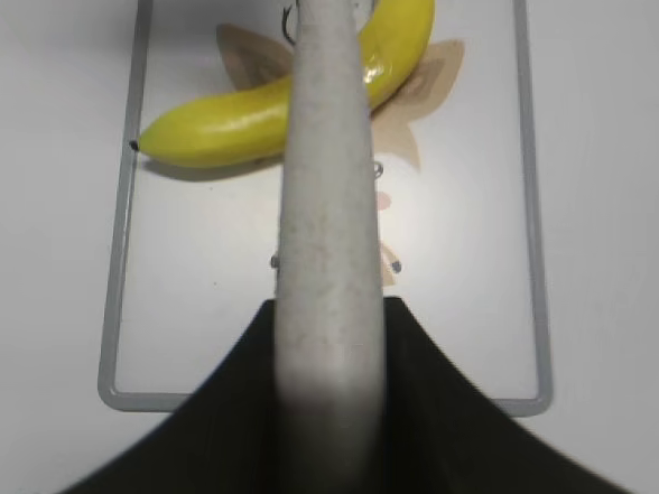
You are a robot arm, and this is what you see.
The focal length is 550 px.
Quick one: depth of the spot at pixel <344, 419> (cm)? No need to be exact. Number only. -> 8
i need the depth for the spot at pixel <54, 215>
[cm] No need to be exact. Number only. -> 29
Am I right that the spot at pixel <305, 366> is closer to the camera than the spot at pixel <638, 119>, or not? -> yep
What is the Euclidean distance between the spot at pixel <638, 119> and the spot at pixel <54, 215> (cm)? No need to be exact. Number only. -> 32
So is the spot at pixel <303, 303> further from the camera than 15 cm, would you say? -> nope
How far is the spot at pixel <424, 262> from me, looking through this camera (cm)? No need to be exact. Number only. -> 29
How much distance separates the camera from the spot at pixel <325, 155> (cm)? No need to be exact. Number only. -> 10
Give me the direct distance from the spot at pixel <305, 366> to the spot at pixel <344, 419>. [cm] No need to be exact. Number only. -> 1
